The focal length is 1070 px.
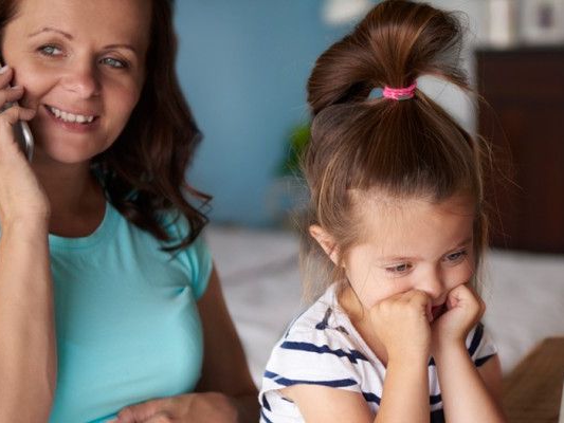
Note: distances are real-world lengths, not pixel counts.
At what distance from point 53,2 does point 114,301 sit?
421 millimetres

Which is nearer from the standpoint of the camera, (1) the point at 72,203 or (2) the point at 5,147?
(2) the point at 5,147

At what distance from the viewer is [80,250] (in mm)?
1528

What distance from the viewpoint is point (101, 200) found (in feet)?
5.46

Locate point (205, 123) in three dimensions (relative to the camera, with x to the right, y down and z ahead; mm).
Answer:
(-348, -403, 4868)

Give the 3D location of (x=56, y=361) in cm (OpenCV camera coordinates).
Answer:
(-28, 19, 134)

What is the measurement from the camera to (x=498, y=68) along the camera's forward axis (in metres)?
4.76

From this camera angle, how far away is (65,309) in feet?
4.77

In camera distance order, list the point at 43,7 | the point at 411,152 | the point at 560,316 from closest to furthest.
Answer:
the point at 411,152 < the point at 43,7 < the point at 560,316

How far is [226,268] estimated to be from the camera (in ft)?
11.4

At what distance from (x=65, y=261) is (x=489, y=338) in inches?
23.5

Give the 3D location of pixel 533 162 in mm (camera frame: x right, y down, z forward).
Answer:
(1143, -223, 4822)

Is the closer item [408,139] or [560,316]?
[408,139]

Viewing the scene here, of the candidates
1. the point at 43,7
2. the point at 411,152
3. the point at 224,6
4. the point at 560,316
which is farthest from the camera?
the point at 224,6

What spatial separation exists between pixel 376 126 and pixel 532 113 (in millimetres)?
3698

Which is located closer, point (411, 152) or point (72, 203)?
point (411, 152)

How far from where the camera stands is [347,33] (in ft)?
4.32

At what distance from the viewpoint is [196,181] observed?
15.9 ft

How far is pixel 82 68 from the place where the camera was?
1.44m

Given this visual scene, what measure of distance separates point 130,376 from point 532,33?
3.78 metres

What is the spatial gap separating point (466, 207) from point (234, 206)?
3.77 m

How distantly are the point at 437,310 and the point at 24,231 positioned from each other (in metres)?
0.52

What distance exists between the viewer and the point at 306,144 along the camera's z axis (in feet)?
4.41
